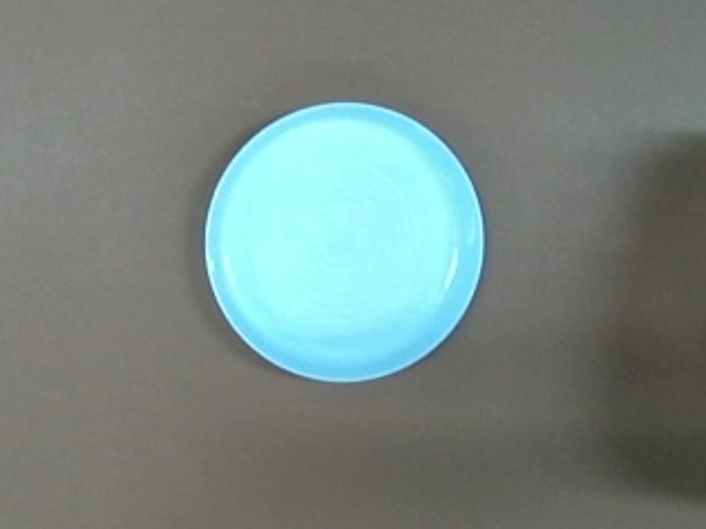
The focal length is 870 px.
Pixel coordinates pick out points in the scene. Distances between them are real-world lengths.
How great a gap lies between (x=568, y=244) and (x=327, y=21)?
0.741 feet

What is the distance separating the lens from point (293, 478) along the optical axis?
1.976ft

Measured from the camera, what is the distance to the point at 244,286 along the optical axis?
0.58 metres

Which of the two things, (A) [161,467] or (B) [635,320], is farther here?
(B) [635,320]

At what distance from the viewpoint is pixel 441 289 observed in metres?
0.61

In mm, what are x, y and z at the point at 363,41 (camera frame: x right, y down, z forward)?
(5, -151, 598)

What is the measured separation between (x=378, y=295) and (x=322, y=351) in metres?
0.05

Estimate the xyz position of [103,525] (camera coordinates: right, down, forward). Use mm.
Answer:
(-174, 183, 582)

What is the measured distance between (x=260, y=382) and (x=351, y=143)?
17.5 cm

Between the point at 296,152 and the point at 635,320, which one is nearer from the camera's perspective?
the point at 296,152

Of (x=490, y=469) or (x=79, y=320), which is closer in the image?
(x=79, y=320)

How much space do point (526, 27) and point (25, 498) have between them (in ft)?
1.55

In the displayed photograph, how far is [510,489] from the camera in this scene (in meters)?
0.63

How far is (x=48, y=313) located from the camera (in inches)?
22.44

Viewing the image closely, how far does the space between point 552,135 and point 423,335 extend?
165 mm

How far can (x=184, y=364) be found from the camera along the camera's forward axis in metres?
0.59

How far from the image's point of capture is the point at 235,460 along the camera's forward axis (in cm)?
59.5

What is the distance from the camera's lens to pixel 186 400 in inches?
23.15

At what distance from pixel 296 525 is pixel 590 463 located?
0.21 meters

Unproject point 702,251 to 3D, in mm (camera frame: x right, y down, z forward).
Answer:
(239, -9, 642)

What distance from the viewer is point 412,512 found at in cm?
61.7
